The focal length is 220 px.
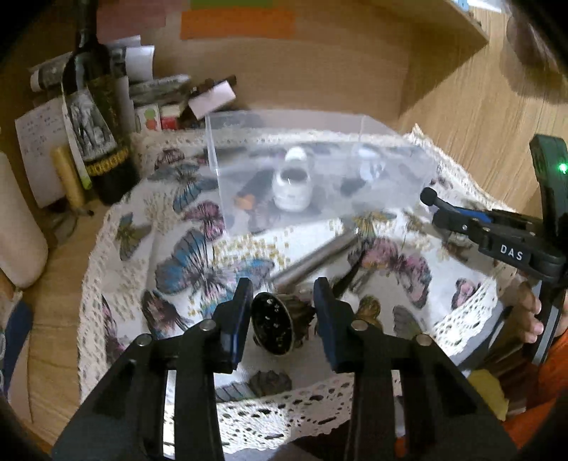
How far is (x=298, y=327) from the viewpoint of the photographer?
99 mm

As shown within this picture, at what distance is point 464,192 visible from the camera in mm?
327

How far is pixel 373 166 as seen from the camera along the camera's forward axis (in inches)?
7.33

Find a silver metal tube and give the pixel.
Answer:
[316, 259]

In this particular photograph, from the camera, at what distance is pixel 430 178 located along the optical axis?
231 mm

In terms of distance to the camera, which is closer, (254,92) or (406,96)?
(254,92)

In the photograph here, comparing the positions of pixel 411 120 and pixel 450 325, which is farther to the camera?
pixel 411 120

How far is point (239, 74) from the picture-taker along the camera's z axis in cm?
32.4

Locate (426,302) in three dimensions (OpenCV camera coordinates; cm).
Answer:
(12.8, 6.6, 15.7)

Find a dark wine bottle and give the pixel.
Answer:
(96,117)

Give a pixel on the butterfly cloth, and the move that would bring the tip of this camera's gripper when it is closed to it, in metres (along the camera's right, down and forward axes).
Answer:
(178, 259), offset (-0.090, -0.009, 0.038)

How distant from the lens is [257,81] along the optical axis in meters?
0.346

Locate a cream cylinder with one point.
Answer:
[18, 227]

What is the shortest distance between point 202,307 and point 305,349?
7.8cm

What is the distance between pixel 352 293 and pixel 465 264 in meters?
0.167

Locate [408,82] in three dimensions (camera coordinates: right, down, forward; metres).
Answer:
(0.319, -0.377, 0.396)

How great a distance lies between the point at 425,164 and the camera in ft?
0.683

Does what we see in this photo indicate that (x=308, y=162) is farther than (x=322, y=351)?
Yes

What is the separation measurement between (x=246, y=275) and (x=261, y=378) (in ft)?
0.267

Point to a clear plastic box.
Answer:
(312, 177)

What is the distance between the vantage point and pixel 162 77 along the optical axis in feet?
0.902

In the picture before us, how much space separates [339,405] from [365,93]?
0.556 metres
